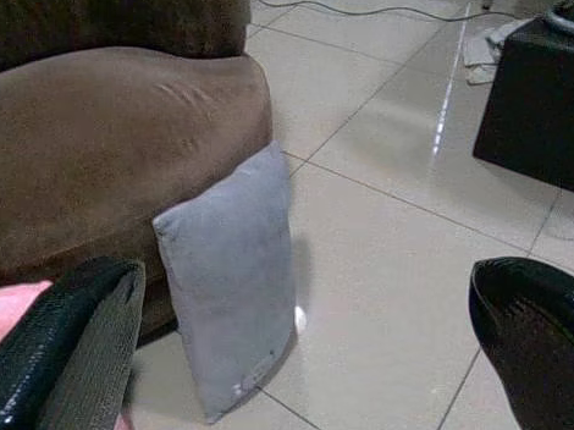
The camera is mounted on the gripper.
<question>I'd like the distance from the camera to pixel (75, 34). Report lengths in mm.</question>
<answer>965 mm</answer>
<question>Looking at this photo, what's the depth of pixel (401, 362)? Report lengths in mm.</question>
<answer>861 mm</answer>
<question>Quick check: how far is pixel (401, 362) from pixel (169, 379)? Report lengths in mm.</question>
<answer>407 mm</answer>
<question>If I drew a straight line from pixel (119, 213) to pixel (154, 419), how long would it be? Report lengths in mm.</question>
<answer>375 mm</answer>
